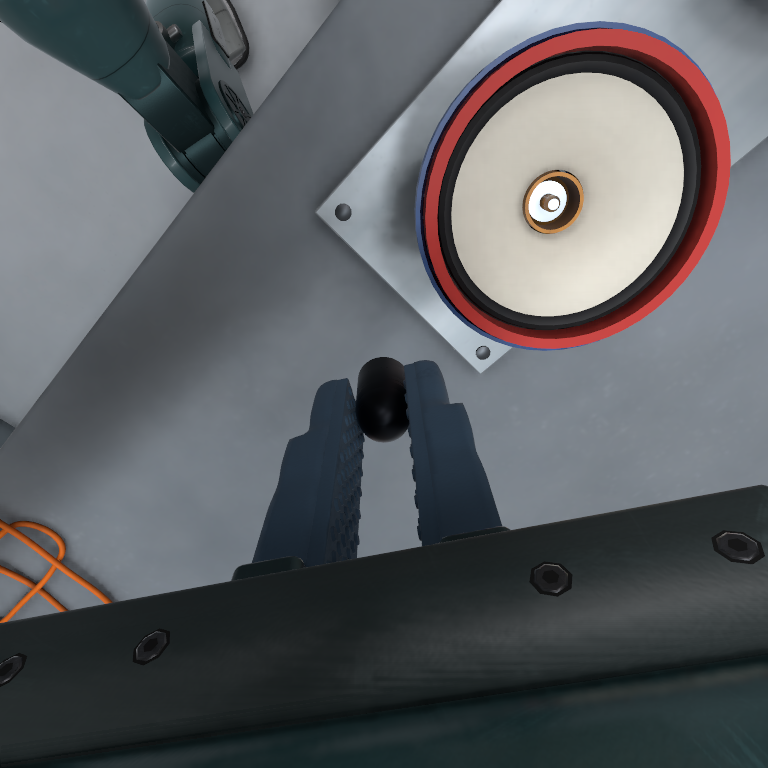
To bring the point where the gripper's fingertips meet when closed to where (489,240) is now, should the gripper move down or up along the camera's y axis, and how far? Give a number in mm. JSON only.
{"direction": "up", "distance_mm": 58}

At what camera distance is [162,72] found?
1.505ft

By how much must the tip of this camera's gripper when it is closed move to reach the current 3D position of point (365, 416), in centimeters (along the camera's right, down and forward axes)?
(-0.5, 0.5, -1.4)

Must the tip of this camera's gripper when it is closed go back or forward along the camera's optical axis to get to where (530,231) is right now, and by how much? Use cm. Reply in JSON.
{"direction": "forward", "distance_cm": 3.3}

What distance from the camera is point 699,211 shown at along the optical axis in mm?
167

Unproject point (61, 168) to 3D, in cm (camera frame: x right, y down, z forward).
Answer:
(-64.4, -43.0, 95.7)

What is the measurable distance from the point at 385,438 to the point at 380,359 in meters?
0.031

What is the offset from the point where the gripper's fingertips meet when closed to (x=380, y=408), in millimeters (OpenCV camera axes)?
(-1, 3, -15)

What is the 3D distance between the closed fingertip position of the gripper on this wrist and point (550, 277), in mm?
87

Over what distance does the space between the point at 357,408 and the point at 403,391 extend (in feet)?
0.048

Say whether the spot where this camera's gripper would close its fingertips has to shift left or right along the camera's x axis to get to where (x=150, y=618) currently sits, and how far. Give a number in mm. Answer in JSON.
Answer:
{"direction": "left", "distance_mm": 31}

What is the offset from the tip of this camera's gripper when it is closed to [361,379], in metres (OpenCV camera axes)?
(-0.007, -0.006, 0.002)

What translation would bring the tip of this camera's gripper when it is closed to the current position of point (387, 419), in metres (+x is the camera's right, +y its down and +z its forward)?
(0.001, 0.006, -0.015)

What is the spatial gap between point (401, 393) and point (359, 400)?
0.013 m

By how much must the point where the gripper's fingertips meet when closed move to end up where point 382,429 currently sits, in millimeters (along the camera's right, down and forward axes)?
(0, 9, -15)

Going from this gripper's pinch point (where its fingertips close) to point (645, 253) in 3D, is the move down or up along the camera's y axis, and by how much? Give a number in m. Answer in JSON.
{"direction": "up", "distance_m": 0.053}

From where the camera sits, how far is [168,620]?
0.064 m

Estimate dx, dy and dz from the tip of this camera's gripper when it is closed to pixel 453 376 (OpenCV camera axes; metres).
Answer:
(0.041, -0.009, 0.129)

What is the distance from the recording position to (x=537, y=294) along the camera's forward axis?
0.614 feet

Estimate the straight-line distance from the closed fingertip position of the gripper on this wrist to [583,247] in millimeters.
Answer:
101
